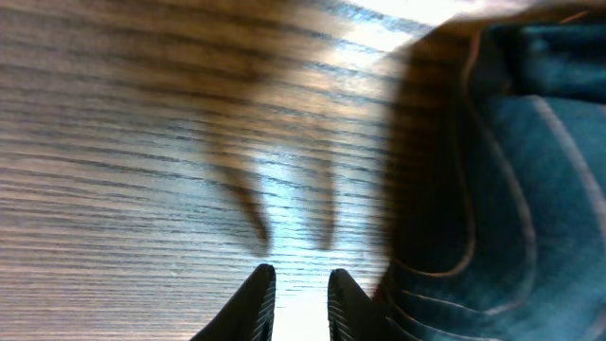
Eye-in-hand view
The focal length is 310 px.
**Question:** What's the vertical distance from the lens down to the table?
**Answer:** 6.7 centimetres.

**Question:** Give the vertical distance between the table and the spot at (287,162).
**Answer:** 0.0 centimetres.

